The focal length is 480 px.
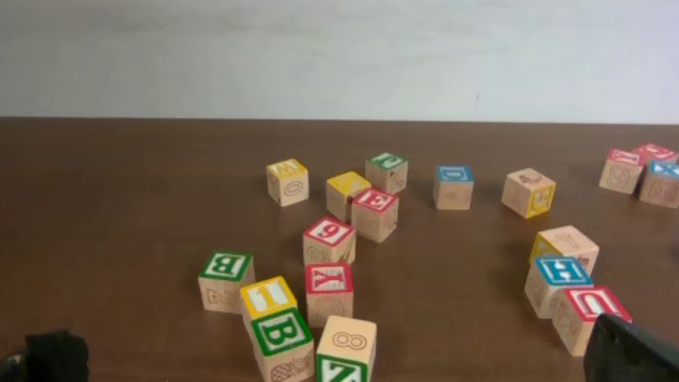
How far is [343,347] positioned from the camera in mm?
270

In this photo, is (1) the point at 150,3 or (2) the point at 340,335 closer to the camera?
(2) the point at 340,335

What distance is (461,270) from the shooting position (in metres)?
0.374

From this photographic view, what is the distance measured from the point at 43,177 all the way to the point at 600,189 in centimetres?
57.2

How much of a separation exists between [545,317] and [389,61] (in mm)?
361

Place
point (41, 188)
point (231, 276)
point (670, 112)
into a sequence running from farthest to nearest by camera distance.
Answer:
point (670, 112)
point (41, 188)
point (231, 276)

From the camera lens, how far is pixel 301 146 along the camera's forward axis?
0.557 m

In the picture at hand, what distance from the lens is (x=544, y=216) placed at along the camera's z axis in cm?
43.8

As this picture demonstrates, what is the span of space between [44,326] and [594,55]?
24.23 inches

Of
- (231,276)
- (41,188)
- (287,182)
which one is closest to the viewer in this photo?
(231,276)

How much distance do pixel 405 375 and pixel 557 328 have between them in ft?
0.354

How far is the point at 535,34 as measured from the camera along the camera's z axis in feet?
1.837

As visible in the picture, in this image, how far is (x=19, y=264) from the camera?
0.375 m

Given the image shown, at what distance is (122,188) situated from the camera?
1.568 ft

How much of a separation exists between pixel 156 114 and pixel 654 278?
0.575 m

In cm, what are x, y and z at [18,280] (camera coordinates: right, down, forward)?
(-24.9, 7.0, 36.0)

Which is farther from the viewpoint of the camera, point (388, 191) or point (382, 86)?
point (382, 86)

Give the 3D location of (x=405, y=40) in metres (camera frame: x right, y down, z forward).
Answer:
(0.078, -0.179, 0.569)

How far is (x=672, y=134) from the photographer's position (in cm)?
58.9

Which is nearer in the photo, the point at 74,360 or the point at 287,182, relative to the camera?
the point at 74,360

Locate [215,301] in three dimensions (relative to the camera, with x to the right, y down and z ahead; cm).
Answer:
(-8.6, 7.6, 32.9)

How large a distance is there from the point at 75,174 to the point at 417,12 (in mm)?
421

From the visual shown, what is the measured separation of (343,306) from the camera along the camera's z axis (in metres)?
0.315
